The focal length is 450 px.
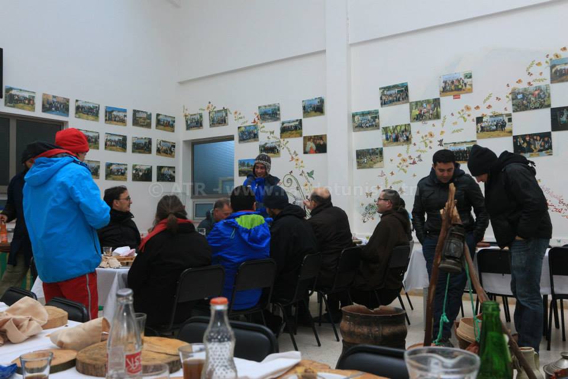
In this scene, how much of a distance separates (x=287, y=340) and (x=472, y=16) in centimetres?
459

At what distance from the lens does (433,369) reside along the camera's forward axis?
76cm

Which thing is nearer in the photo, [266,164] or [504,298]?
[504,298]

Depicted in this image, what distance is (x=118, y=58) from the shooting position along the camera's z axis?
743 centimetres

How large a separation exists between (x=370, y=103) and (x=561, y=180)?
2.62 m

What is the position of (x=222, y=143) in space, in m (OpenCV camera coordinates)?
(-1.11, -0.84, 8.27)

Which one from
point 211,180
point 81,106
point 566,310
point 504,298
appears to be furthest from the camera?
point 211,180

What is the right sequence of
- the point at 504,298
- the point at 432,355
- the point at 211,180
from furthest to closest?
the point at 211,180 > the point at 504,298 > the point at 432,355

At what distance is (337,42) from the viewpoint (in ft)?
22.1

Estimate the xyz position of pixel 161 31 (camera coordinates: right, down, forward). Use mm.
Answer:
(-2220, -2862, 8219)

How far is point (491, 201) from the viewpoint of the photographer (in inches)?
124

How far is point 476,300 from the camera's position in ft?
16.4

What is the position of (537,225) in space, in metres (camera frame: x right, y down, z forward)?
(1.63, 0.23, 2.92)

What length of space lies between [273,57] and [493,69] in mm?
3384

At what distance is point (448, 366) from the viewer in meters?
0.82

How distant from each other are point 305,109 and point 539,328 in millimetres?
4803

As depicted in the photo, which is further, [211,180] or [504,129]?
[211,180]

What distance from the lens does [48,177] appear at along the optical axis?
102 inches

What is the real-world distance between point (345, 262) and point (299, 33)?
14.4ft

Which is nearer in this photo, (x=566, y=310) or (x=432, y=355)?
(x=432, y=355)

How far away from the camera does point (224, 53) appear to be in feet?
26.3

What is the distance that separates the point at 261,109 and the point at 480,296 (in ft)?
21.7

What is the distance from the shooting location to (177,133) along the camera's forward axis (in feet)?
27.9
